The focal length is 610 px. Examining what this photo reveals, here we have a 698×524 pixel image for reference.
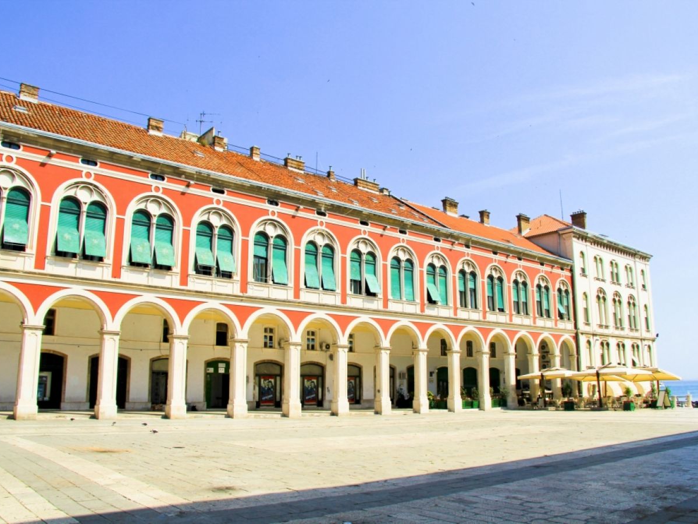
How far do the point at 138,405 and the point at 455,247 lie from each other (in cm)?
1956

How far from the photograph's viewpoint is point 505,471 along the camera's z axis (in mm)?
11410

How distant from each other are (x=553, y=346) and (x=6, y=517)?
39.6 m

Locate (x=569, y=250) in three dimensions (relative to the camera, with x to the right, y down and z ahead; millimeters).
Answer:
(16450, -890, 45553)

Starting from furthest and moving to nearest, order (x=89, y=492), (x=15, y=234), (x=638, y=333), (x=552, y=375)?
(x=638, y=333) → (x=552, y=375) → (x=15, y=234) → (x=89, y=492)

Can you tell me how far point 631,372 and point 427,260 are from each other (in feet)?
43.4

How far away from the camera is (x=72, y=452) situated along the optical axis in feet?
43.4

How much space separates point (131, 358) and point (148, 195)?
7.65m

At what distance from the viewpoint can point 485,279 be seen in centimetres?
3823

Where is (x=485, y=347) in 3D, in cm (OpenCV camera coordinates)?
(835, 523, 3723)

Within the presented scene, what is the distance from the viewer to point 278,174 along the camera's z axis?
32761 mm

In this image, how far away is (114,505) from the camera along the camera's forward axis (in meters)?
7.94

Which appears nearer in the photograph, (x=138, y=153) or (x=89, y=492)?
(x=89, y=492)

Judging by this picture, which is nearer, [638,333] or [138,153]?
[138,153]

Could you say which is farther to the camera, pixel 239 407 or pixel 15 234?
pixel 239 407

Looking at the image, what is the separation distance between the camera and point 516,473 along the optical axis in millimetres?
11134

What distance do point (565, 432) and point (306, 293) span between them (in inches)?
529

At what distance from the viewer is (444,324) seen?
1383 inches

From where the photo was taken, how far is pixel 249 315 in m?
27.1

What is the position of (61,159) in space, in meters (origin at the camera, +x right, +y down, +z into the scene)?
(-10.72, -3.84, 23.14)

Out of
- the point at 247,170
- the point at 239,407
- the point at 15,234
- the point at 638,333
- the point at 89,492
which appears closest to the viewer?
the point at 89,492

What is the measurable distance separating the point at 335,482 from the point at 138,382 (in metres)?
20.2

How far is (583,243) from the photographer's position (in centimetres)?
4681
